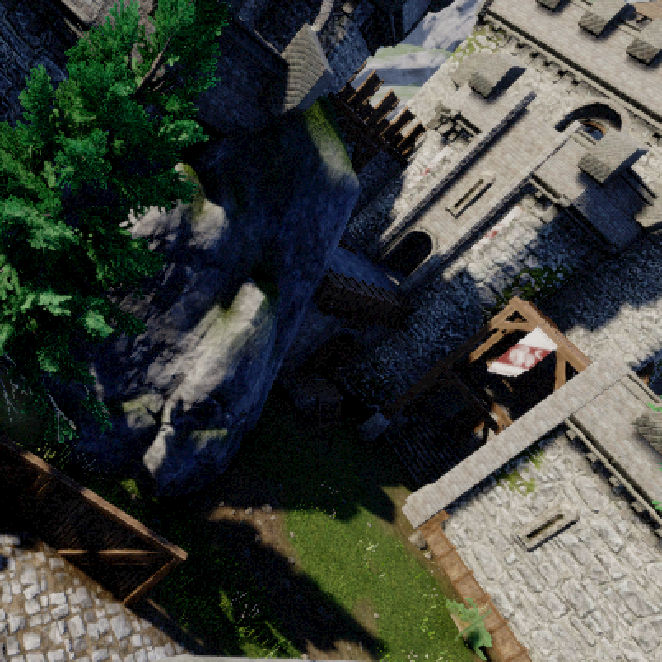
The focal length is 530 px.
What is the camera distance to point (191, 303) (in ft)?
46.4

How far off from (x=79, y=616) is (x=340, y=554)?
35.9 ft

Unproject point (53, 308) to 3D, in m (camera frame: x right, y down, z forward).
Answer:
(-4.13, -0.34, 7.38)

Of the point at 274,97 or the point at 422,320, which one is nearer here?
the point at 274,97

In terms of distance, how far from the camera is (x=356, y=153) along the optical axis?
20.6 m

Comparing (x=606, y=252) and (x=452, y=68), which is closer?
(x=606, y=252)

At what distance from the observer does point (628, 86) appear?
27.2 m

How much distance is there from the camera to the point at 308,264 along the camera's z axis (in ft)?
58.0

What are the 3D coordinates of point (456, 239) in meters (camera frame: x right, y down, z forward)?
(6.04, -4.67, 26.53)

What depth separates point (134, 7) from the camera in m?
7.13

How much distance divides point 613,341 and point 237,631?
2179cm

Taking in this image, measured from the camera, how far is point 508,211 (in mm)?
26039

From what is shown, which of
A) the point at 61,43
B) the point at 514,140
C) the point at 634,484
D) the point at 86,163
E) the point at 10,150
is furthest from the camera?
the point at 514,140

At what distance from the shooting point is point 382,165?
1123 inches

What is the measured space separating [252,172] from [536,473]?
1670 centimetres

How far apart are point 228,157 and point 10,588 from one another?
10856mm

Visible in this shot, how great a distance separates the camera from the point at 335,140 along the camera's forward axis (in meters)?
16.7

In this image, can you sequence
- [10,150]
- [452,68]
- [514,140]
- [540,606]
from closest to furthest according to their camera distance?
[10,150]
[540,606]
[514,140]
[452,68]

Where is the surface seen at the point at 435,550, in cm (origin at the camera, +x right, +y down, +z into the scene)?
(425, 918, 2453)

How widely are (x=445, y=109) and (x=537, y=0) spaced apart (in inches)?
321

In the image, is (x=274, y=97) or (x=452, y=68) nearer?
(x=274, y=97)

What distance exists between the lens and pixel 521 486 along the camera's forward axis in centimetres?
2324

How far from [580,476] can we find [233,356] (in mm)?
14960
